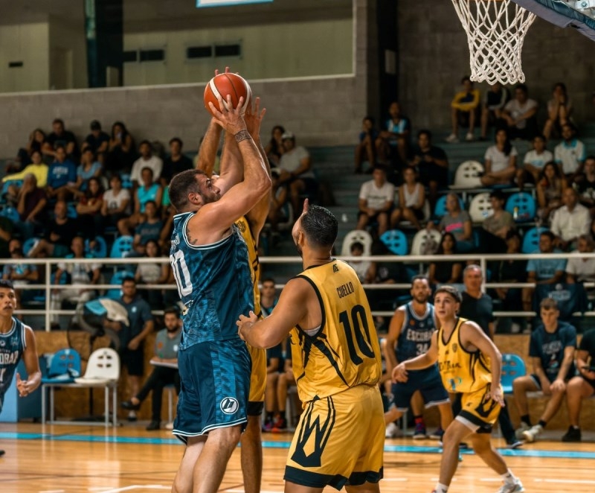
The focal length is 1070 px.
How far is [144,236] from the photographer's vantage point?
1427 centimetres

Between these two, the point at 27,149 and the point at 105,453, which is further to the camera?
the point at 27,149

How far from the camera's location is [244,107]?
5.28 m

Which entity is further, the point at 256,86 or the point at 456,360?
the point at 256,86

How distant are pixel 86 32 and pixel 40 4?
116 centimetres

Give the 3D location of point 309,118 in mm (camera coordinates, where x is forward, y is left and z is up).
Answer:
(16656, -180, 1993)

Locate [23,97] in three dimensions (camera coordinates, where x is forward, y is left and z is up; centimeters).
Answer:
(1836, 472, 257)

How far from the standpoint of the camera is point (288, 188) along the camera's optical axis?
14906 millimetres

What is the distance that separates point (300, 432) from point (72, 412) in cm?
930

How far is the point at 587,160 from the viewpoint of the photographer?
13.1m

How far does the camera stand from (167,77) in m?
17.9

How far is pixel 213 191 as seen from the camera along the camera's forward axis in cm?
525

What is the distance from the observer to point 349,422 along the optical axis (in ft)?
15.4

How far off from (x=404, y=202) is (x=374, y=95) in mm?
3169

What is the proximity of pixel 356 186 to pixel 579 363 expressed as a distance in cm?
564

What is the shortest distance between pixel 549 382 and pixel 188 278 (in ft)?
21.9

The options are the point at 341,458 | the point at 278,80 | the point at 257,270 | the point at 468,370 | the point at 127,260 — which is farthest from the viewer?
the point at 278,80

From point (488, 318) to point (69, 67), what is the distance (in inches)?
404

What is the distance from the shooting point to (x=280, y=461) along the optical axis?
378 inches

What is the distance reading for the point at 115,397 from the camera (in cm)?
1253

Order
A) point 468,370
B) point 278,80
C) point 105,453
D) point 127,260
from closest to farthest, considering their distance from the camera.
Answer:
point 468,370, point 105,453, point 127,260, point 278,80

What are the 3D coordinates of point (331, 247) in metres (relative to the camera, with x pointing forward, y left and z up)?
(4.92, -0.16, -0.01)

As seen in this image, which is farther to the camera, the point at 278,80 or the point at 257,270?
the point at 278,80
